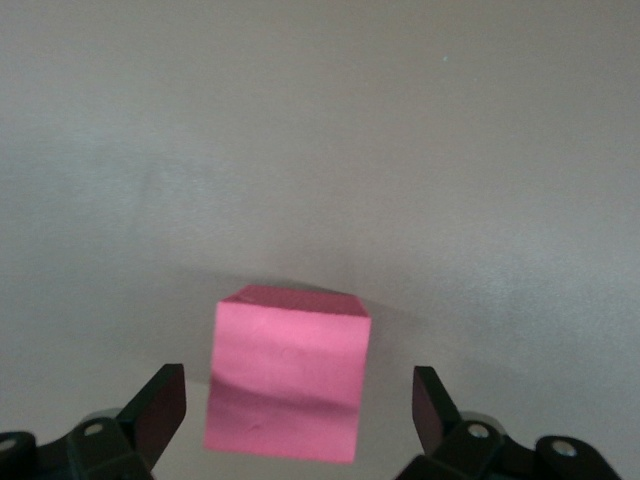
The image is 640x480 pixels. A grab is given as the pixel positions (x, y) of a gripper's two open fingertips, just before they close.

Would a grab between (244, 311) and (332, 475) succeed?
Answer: No

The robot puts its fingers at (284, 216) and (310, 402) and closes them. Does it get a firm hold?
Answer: No

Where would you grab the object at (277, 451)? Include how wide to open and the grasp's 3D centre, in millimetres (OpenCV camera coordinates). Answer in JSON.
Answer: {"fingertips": [[204, 350], [380, 368]], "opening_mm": 82, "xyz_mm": [-14, 54, 180]}

